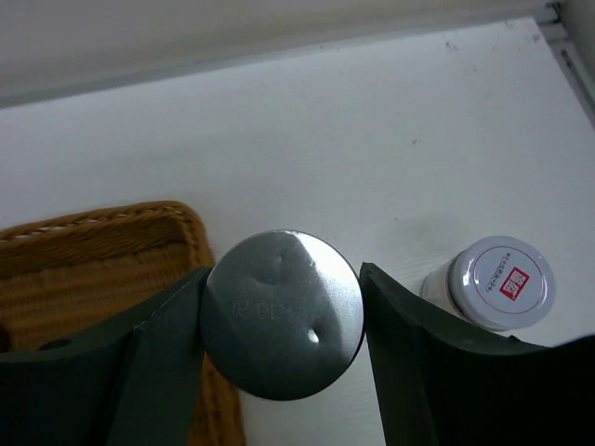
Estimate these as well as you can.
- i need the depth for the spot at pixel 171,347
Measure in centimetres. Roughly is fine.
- Around 10 centimetres.
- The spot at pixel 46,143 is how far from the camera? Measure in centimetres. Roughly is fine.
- 39 centimetres.
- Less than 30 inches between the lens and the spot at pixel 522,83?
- Yes.
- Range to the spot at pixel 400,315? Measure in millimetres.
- It's roughly 91 millimetres from the lens.
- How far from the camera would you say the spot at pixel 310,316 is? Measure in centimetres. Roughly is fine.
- Estimated at 12 centimetres.
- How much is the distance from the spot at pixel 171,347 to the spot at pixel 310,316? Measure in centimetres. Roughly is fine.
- That's roughly 4 centimetres.
